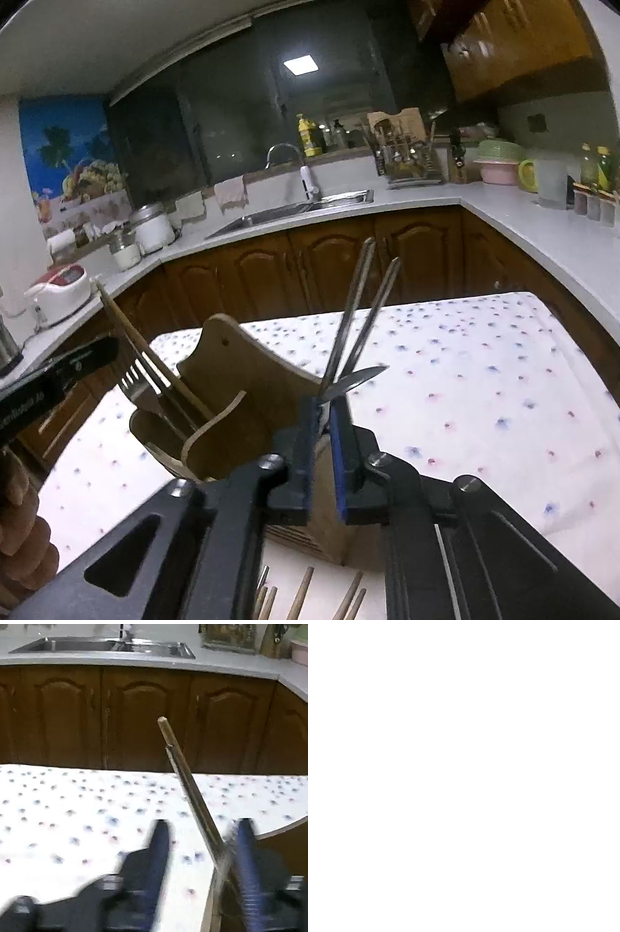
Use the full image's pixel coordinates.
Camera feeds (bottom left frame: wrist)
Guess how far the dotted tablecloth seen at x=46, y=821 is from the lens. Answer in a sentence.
The range from the camera to the dotted tablecloth seen at x=46, y=821 is 15.3 inches.
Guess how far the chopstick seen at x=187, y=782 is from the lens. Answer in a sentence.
The range from the camera to the chopstick seen at x=187, y=782 is 5.7 inches.
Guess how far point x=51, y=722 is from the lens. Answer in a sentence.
The range from the camera to point x=51, y=722 is 47.4 inches.
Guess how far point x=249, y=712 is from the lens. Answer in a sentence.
The range from the camera to point x=249, y=712 is 46.7 inches.
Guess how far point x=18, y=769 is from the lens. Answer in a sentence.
The range from the camera to point x=18, y=769 is 19.1 inches.
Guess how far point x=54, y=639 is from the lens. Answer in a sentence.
The range from the camera to point x=54, y=639 is 56.2 inches.
